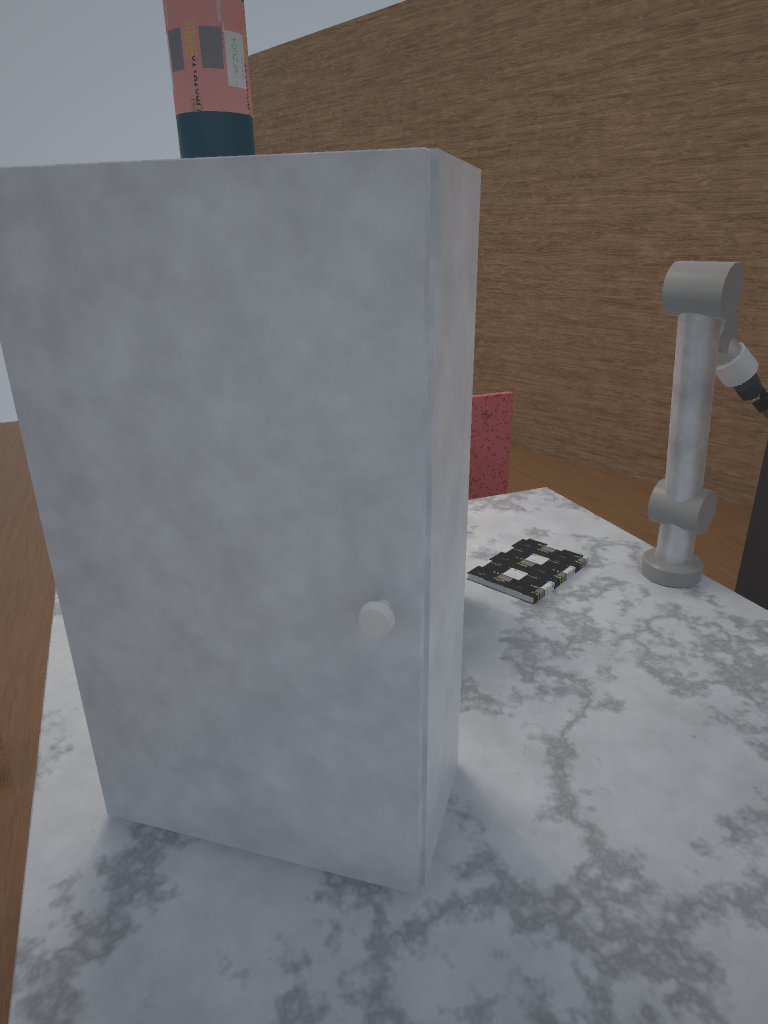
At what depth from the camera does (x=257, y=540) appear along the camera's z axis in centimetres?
53.8

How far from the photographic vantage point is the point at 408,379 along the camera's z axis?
45.3cm

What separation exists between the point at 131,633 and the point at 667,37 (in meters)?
3.54

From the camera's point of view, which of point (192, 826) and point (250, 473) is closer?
point (250, 473)

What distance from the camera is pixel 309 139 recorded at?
15.915ft

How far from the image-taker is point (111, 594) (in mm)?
607

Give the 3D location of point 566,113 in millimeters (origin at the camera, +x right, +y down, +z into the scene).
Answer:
(921, -2012, 3392)

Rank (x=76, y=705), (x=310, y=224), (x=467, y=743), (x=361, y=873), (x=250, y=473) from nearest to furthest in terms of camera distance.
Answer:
(x=310, y=224) → (x=250, y=473) → (x=361, y=873) → (x=467, y=743) → (x=76, y=705)

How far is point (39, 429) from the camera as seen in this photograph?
559 mm

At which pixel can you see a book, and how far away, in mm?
(528,570), 1222 mm

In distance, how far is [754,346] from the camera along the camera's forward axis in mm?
3035

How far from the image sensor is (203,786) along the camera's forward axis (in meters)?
0.67

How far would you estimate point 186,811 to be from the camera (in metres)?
0.69

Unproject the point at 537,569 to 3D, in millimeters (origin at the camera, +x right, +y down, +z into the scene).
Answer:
(280, 105, 1225)

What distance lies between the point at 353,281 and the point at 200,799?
52.8cm

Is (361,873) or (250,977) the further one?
(361,873)

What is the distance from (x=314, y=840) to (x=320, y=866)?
0.03 meters

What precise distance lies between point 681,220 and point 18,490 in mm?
3591
